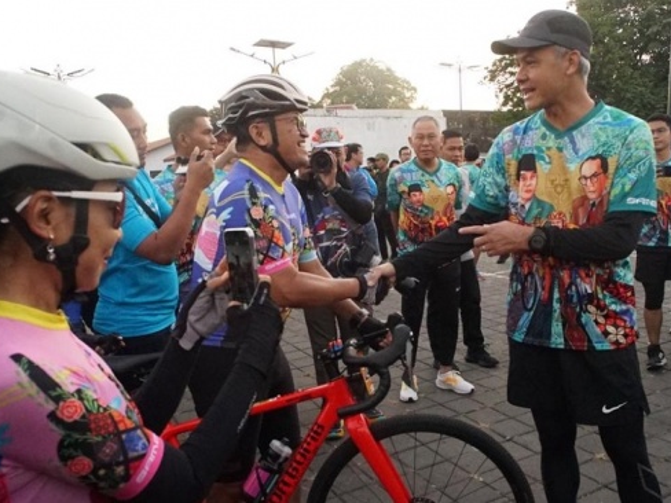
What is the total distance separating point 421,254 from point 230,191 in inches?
37.7

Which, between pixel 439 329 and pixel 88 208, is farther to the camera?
pixel 439 329

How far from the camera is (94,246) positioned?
1.24 m

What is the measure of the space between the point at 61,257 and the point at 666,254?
5.51 metres

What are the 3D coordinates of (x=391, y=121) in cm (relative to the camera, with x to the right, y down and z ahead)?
(246, -578, 2684)

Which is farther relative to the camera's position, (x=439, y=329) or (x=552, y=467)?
(x=439, y=329)

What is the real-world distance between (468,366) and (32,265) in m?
4.95

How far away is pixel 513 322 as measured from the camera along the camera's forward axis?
2.64 metres

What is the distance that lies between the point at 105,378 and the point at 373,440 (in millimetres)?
1416

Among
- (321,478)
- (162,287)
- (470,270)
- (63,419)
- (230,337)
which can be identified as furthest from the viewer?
(470,270)

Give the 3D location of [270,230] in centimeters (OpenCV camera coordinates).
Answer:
(-27, -9, 241)

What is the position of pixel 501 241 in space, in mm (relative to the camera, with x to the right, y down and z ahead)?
(651, -41, 2410)

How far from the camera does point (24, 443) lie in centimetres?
106

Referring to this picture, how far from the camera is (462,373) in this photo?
5.46m

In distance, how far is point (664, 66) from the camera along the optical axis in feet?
104

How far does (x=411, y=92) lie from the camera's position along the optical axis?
80.0 meters

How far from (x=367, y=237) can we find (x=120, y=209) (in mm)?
3854

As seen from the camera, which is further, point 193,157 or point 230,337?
point 193,157

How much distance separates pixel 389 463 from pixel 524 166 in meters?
1.33

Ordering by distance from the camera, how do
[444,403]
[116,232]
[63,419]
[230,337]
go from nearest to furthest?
[63,419], [116,232], [230,337], [444,403]

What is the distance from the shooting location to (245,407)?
4.47 feet

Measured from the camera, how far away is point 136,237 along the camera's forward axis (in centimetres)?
282

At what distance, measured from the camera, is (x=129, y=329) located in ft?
9.77
